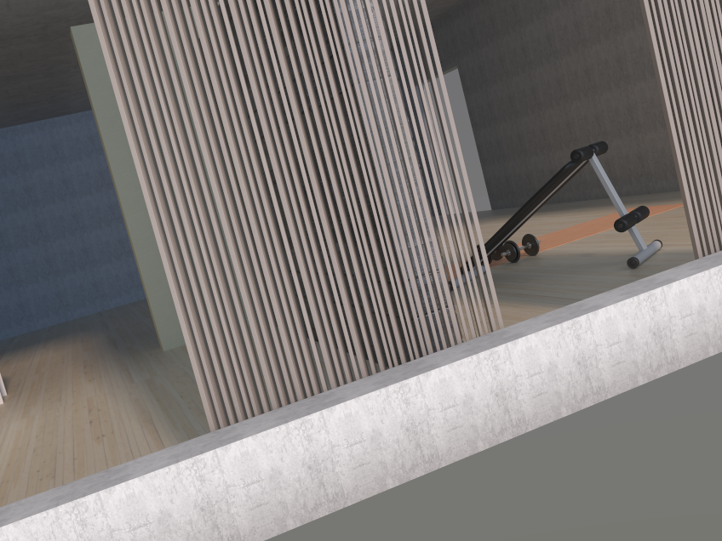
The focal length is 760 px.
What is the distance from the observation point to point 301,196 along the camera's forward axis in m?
2.46

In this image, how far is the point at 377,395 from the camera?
2349 mm

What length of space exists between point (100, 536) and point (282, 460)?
1.76 feet

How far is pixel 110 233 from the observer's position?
34.7ft

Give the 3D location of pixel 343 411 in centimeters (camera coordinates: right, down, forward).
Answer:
(-5, 43, 231)

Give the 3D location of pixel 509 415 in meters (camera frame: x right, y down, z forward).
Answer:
(0.49, 0.48, 2.52)

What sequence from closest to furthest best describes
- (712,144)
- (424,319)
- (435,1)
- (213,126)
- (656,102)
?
(213,126) → (424,319) → (712,144) → (656,102) → (435,1)

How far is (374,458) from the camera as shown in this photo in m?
2.35

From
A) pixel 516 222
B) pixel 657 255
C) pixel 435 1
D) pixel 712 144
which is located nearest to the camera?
pixel 712 144

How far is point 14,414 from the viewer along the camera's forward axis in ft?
15.7

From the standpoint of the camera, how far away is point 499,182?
10.3 meters

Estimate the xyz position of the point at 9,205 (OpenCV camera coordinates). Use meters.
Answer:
(-4.77, -0.88, 10.11)

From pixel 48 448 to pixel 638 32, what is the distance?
6371 millimetres

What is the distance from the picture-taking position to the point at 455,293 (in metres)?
2.67

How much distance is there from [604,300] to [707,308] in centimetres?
40

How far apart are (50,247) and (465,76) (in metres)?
6.16

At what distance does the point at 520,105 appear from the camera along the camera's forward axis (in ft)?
30.6

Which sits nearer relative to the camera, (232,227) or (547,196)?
(232,227)

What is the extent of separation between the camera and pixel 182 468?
7.02ft

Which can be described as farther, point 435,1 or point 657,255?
point 435,1

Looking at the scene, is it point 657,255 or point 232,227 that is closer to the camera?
point 232,227

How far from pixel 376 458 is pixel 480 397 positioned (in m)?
0.40

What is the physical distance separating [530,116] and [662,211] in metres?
3.22
